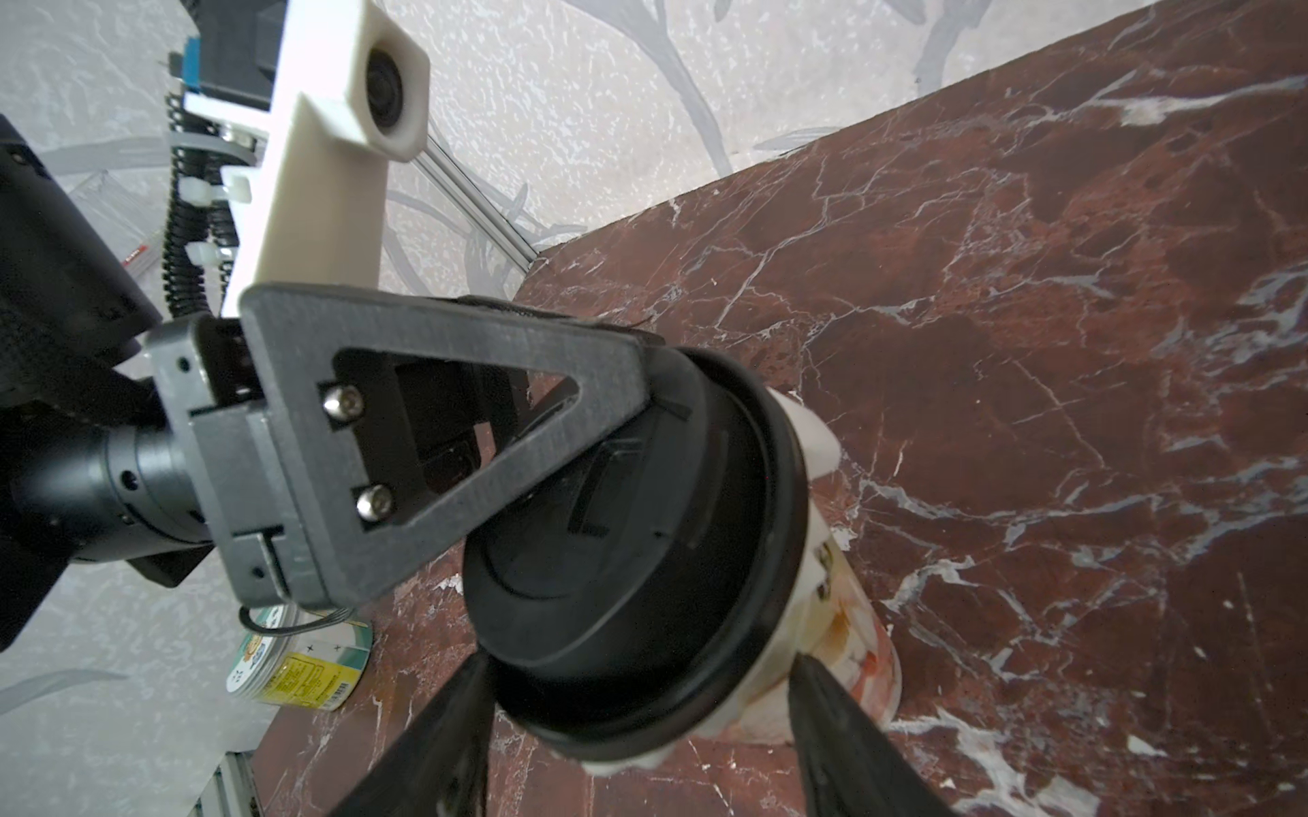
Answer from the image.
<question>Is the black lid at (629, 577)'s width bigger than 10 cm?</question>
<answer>No</answer>
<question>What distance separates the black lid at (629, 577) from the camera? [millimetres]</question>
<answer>It's 82 mm away.</answer>
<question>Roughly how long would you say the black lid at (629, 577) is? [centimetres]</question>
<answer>I'd put the black lid at (629, 577) at 7.9 cm.</answer>
